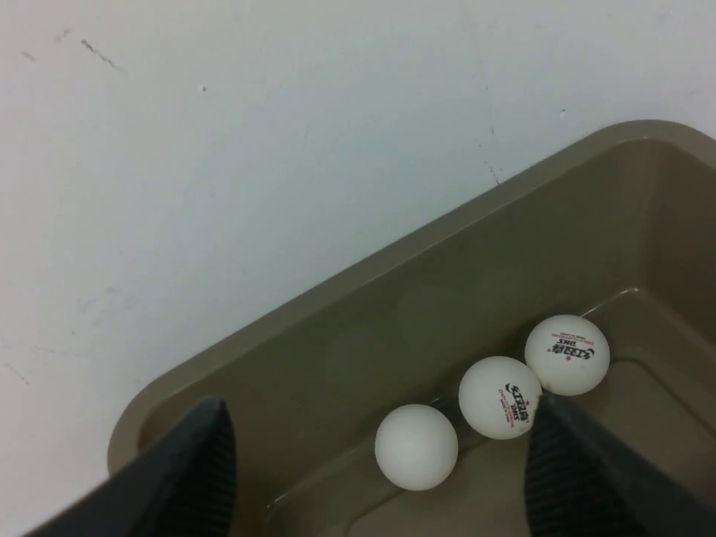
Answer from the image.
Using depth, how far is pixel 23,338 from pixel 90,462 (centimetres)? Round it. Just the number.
8
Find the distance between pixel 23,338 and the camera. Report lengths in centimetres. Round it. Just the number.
25
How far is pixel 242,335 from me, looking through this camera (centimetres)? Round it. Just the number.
29
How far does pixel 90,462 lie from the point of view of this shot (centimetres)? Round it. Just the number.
31
